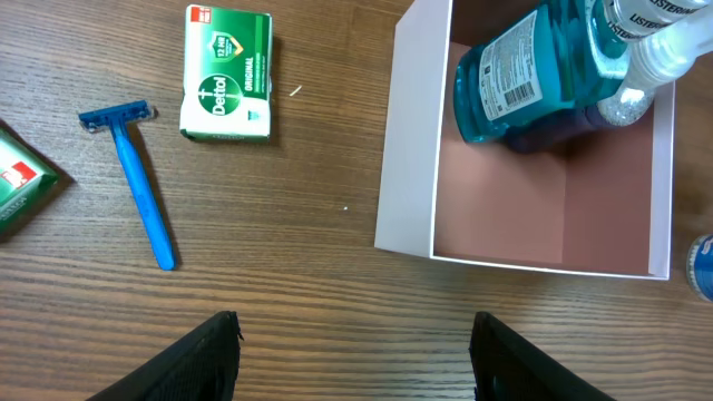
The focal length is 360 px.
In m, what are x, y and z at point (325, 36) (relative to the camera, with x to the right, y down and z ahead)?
(-0.025, -0.133, 0.289)

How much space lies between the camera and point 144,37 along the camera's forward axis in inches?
9.91

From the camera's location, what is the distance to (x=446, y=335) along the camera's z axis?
0.989ft

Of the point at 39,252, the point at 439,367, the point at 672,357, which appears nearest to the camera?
the point at 39,252

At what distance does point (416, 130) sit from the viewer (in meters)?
0.243

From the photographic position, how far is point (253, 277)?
26.1cm

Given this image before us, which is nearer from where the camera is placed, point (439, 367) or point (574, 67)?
point (574, 67)

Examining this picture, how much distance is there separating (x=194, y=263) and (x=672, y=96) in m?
0.369

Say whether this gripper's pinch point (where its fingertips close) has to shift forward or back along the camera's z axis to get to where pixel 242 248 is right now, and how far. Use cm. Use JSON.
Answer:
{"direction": "forward", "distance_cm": 16.6}

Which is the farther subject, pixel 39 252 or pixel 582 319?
pixel 582 319

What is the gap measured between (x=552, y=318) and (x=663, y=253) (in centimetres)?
10.9

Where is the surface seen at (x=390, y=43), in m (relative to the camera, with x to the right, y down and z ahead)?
(0.028, -0.133, 0.305)

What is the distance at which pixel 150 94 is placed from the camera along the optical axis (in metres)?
0.251

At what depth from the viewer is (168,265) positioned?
0.237m

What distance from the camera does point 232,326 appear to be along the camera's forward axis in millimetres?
92

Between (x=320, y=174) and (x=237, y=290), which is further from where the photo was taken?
(x=320, y=174)

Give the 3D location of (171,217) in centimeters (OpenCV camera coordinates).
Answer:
(-12.8, 1.1, 24.9)

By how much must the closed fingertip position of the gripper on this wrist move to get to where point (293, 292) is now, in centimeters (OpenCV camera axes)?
(-4.6, 3.4, 17.3)

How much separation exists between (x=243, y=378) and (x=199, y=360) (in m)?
0.211

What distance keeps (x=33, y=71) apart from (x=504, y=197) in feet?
1.193

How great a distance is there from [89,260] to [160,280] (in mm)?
45

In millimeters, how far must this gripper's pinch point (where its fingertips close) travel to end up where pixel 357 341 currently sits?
199

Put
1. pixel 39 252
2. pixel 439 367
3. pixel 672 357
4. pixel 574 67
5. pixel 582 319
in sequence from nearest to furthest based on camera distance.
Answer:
pixel 574 67, pixel 39 252, pixel 439 367, pixel 582 319, pixel 672 357

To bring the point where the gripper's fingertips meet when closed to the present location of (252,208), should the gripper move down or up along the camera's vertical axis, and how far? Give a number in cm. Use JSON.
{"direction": "up", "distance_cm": 2.8}

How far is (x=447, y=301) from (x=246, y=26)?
26.0cm

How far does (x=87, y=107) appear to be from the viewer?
0.239 metres

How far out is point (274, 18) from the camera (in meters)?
0.279
